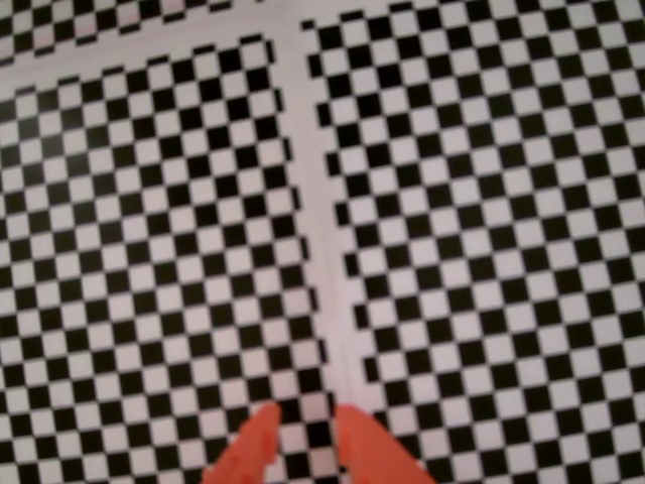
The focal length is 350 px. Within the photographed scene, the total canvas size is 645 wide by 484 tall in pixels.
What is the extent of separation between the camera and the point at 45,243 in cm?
9.5

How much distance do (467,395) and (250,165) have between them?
81 millimetres

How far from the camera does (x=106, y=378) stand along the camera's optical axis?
9.3 cm

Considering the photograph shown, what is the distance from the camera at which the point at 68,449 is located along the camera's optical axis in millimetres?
92

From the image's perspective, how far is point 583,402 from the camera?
0.284ft

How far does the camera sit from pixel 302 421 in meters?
0.09

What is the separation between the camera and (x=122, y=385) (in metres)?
0.09

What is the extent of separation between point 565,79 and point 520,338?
68 mm

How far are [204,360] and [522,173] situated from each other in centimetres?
9.5

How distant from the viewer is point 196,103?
0.10 meters

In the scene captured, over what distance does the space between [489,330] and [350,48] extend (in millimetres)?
81

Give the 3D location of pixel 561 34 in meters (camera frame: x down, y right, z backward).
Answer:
(-0.056, 0.063, -0.091)

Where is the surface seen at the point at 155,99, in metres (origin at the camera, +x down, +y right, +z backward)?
(-0.040, -0.045, -0.095)

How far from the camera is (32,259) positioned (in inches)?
3.74

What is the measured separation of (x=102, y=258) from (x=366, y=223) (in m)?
0.07

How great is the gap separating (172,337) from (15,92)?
0.08 m

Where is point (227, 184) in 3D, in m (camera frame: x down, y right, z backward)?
(-0.017, -0.025, -0.093)

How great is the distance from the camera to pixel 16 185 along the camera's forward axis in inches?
3.78
